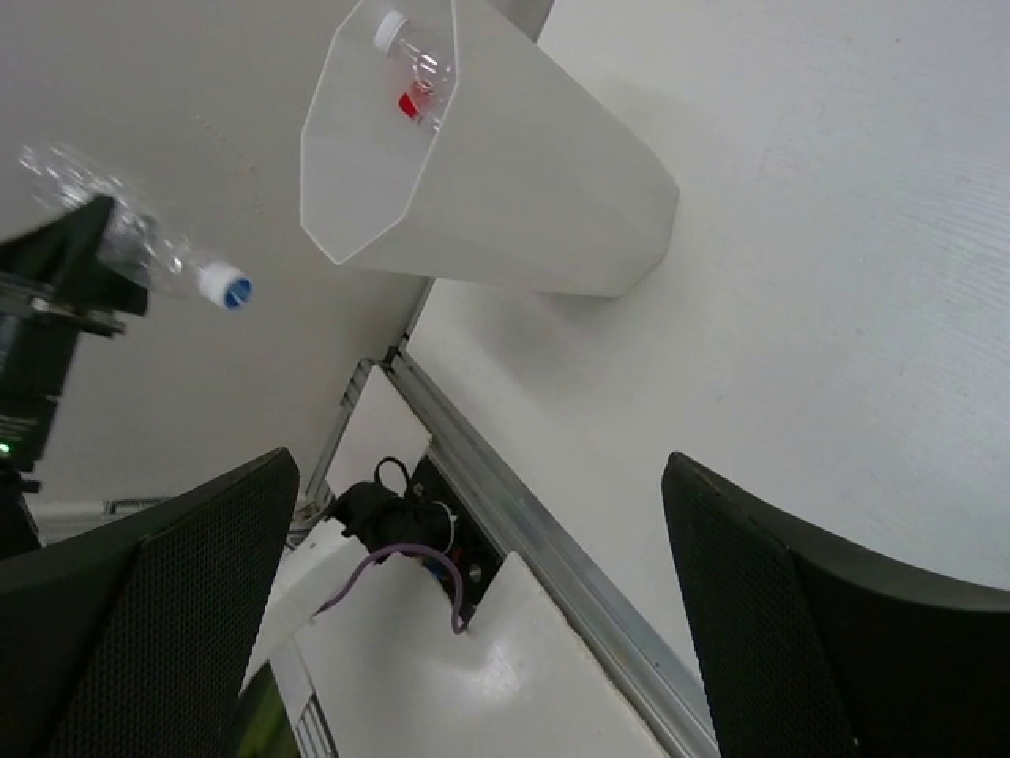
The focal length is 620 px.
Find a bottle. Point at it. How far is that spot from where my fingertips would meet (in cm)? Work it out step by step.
Where the fingertips would meet: at (479, 457), depth ~ 14.9 cm
Bottle: at (160, 259), depth ~ 45.6 cm
Forward = object depth - fingertip depth = 45.6 - 14.9 = 30.7 cm
Right of the fingertips ~ -25.0 cm
Down from the fingertips ~ -11.2 cm
Distance = sqrt(forward**2 + right**2 + down**2) = sqrt(30.7**2 + (-25.0)**2 + (-11.2)**2) = 41.1 cm
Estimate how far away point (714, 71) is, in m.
0.566
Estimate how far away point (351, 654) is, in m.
0.917
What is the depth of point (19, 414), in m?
0.443
